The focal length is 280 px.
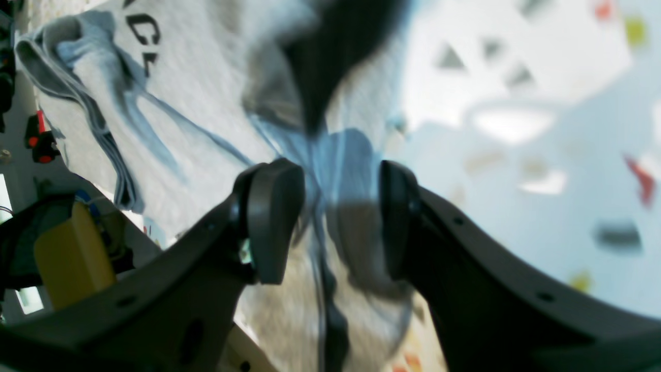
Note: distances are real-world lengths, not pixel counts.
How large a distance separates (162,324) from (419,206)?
68 millimetres

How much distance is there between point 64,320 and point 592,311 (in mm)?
92

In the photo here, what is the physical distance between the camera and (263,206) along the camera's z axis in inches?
3.22

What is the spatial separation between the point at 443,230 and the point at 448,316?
2.3 cm

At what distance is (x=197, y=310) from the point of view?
2.61 inches

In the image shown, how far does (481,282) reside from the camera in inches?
2.41

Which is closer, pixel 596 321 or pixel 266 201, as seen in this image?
pixel 596 321

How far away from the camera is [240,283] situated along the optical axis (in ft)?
0.285

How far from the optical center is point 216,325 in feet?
0.247

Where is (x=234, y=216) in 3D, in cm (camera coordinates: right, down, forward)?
(-2.8, 0.9, 8.2)

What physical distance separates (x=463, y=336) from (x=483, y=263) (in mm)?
22

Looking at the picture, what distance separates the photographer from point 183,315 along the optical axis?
6.2 cm

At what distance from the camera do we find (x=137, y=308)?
5.2cm

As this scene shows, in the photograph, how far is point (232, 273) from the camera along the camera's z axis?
82mm

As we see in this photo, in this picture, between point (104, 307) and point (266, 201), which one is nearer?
point (104, 307)

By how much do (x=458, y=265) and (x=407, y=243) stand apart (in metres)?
0.018

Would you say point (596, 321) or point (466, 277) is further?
point (466, 277)

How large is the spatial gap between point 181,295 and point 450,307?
6.5cm

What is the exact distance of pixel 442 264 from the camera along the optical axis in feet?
0.247

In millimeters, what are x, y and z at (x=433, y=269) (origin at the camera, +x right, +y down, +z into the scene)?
(29, 24, 80)

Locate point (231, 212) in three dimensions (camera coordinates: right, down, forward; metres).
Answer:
(-0.029, 0.007, 0.083)
